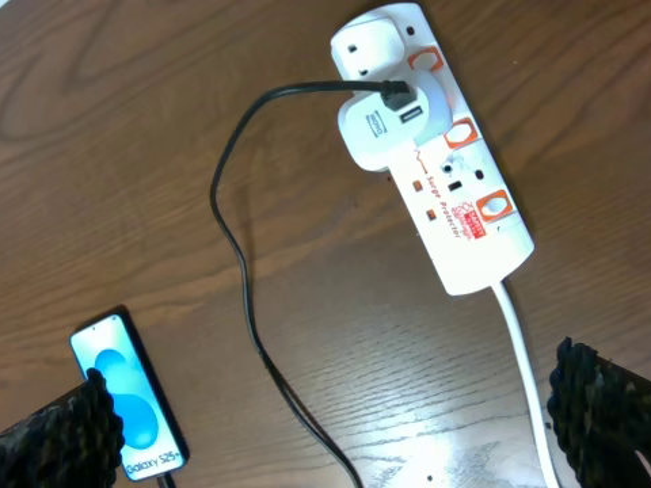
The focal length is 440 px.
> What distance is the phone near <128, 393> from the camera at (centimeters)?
about 42 centimeters
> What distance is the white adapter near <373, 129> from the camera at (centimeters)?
about 28 centimeters
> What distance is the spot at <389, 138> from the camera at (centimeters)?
about 27 centimeters
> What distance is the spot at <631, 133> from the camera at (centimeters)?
about 29 centimeters
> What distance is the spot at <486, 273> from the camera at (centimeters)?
about 30 centimeters
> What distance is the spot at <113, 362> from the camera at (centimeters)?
about 42 centimeters
